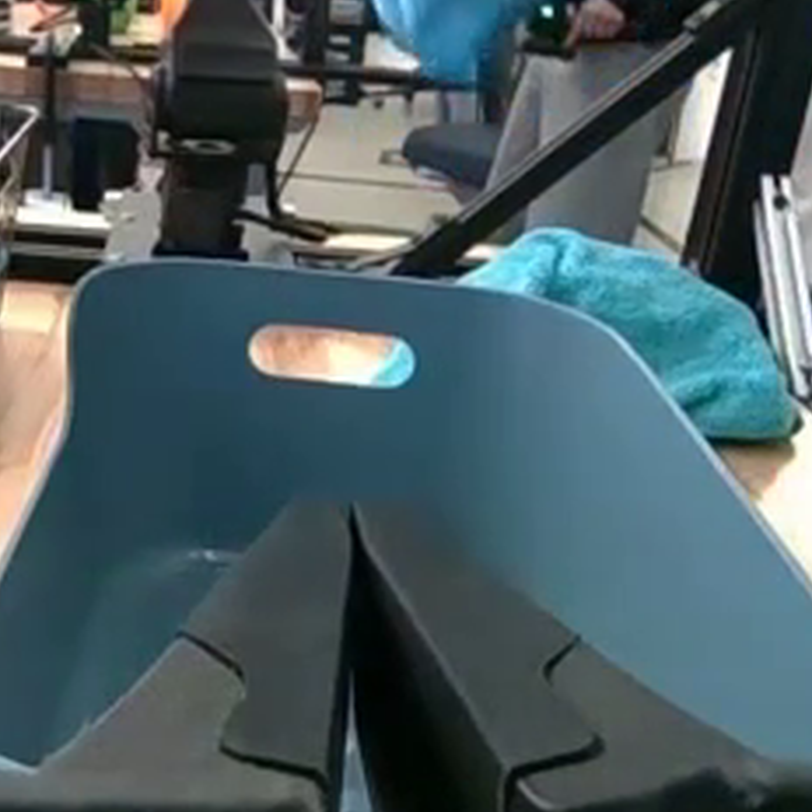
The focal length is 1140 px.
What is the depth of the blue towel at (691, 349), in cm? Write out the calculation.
True size ≈ 17.4 cm
Edges: (520, 241), (795, 415)
Size in pixels = √((795 − 520)² + (415 − 241)²) = 325 px
Depth = focal length × true size ÷ size in pixels = 1140 × 17.4 ÷ 325 = 61.0 cm
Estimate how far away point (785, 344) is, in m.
0.69
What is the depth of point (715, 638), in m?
0.28
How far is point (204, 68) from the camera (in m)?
0.70
